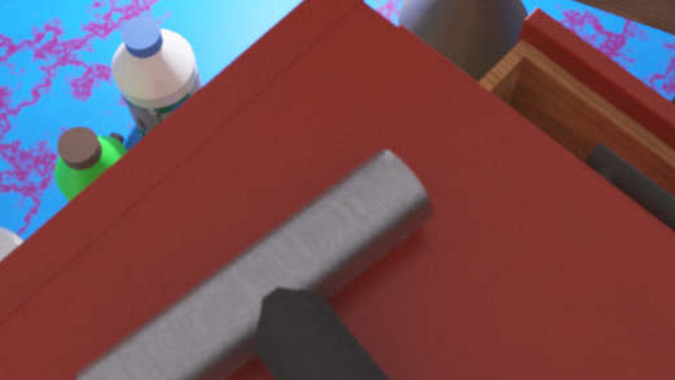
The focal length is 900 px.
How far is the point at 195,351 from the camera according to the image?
24.8 centimetres

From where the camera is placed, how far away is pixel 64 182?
689mm

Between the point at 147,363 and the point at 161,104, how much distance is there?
50.6 cm

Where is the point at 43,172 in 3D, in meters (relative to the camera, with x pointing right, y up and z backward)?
(-0.262, 0.016, -0.810)

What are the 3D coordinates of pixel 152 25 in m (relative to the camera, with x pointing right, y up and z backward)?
(-0.143, 0.127, -0.695)

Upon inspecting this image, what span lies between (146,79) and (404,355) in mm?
491

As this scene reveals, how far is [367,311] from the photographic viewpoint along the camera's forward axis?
27.8cm

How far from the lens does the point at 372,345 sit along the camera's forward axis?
0.273 metres

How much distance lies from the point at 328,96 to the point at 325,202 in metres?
0.056

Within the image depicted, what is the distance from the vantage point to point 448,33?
1.815 ft

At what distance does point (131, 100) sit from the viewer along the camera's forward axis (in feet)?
2.395

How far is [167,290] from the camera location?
0.924ft

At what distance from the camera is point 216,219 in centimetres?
29.1

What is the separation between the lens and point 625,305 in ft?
0.906

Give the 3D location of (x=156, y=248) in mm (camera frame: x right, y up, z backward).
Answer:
(-57, -18, -287)
